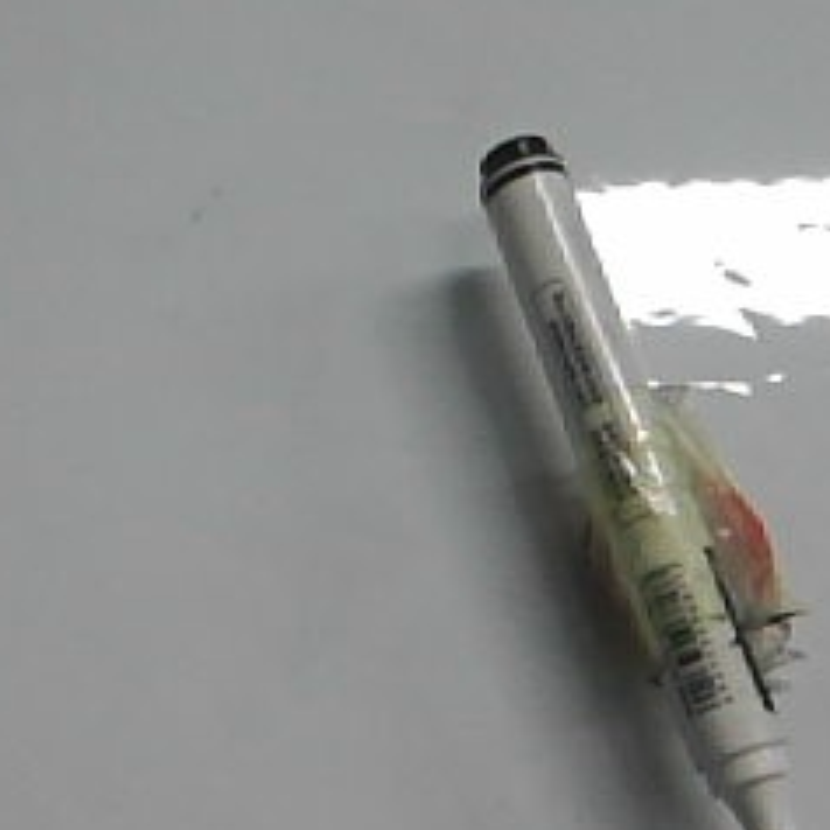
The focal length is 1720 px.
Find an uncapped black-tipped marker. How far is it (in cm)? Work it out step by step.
Location: (635, 516)
Edges: (603, 549), (709, 513)
Span in the image = sqrt((709 - 603)^2 + (549 - 513)^2) = 112 px
Real span: about 1.7 cm
Depth = focal length * real span / span in the image = 1720 * 1.7 / 112 = 26.1 cm
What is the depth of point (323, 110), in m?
0.321
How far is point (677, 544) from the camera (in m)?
0.266
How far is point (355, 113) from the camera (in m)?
0.320
